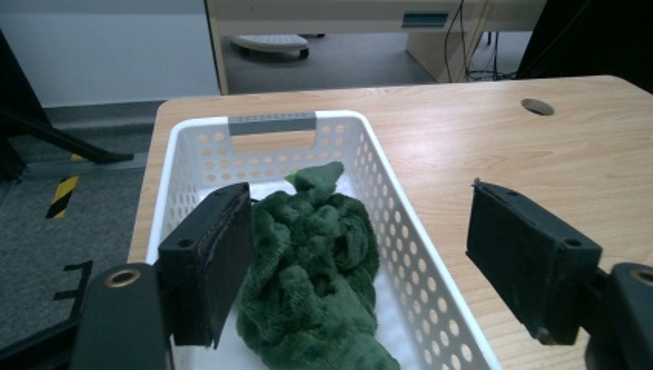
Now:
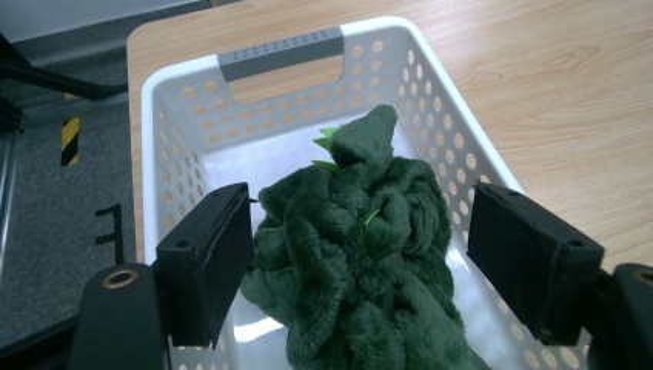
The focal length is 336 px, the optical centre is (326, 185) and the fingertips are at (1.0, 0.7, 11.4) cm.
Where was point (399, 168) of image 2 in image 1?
[339, 199]
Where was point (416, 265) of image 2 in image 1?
[348, 279]
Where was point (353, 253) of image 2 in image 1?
[294, 230]
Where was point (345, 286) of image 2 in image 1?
[286, 247]
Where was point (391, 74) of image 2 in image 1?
[349, 150]
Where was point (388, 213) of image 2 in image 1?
[324, 215]
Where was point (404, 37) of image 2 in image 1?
[358, 125]
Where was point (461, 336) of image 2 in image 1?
[370, 321]
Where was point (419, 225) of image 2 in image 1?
[350, 242]
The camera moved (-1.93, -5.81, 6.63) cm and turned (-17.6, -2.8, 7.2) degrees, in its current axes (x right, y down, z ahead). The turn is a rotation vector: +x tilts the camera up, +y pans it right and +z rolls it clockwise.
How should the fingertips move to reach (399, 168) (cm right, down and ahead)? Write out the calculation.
Same point in image 1: (339, 199)
Lens distortion: small
With the camera's turn undone = (339, 199) rotated by (17.6, 2.8, -7.2) degrees = (351, 91)
Disparity in y = 91 - 168 = -77 px
Pixels from centre = 91 - 185 = -94 px
Depth = (focal length * move down - pixels from centre * move ahead) / disparity = (336 * (-5.81) - (-94) * 6.63) / (-77) = (-1952.16 - (-623.22)) / (-77) = -1328.94 / (-77) = 17.3 cm
Right of the camera = (x - centre x) * depth / focal length = (399 - 326) * 17.3 / 336 = 3.8 cm
Down from the camera = (y - centre y) * depth / focal length = (168 - 185) * 17.3 / 336 = -0.9 cm
From the fingertips = (right, down, depth) - fingertips = (3.8, -0.9, 17.3) - (1.0, 0.7, 11.4) = (2.8, -1.6, 5.9) cm
Between the fingers? no
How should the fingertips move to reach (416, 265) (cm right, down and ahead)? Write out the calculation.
Same point in image 1: (348, 279)
Lens distortion: small
With the camera's turn undone = (348, 279) rotated by (17.6, 2.8, -7.2) degrees = (368, 169)
Disparity in y = 169 - 265 = -96 px
Pixels from centre = 169 - 185 = -16 px
Depth = (focal length * move down - pixels from centre * move ahead) / disparity = (336 * (-5.81) - (-16) * 6.63) / (-96) = (-1952.16 - (-106.08)) / (-96) = -1846.08 / (-96) = 19.2 cm
Right of the camera = (x - centre x) * depth / focal length = (416 - 326) * 19.2 / 336 = 5.1 cm
Down from the camera = (y - centre y) * depth / focal length = (265 - 185) * 19.2 / 336 = 4.6 cm
From the fingertips = (right, down, depth) - fingertips = (5.1, 4.6, 19.2) - (1.0, 0.7, 11.4) = (4.1, 3.9, 7.8) cm
Between the fingers? no
